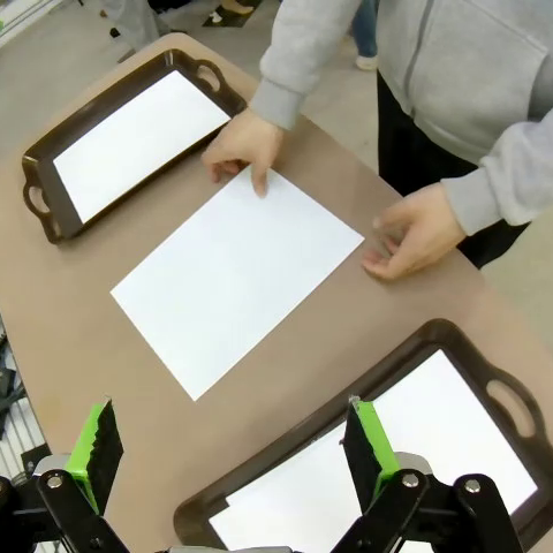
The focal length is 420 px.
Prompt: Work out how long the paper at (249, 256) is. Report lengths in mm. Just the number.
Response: 293

